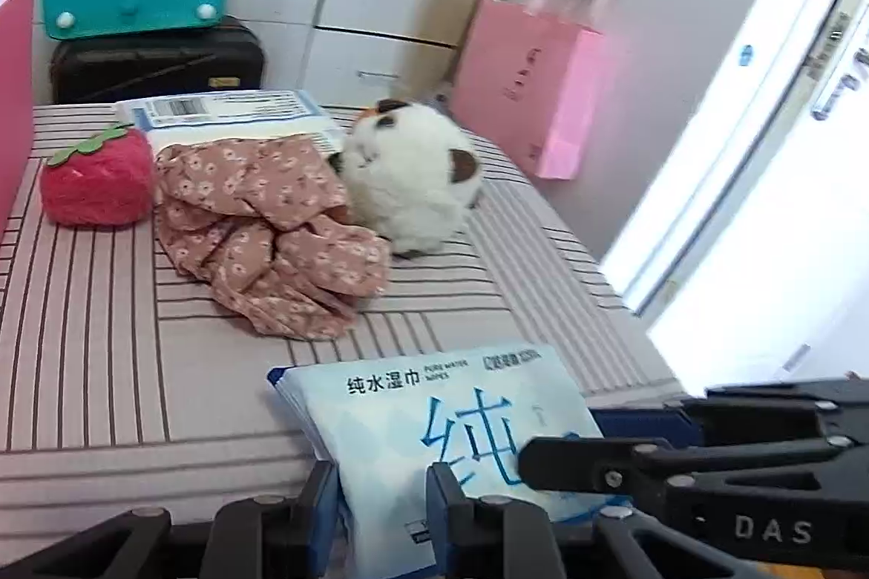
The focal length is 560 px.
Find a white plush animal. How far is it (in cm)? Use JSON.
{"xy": [415, 175], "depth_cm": 24.3}
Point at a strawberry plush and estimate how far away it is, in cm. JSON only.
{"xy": [99, 182], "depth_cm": 21.7}
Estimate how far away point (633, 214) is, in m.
0.723
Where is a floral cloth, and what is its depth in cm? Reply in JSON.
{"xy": [266, 238], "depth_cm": 22.0}
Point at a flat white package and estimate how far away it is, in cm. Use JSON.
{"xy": [229, 112], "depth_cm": 30.4}
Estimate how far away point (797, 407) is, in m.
0.152
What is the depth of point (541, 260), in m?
0.330
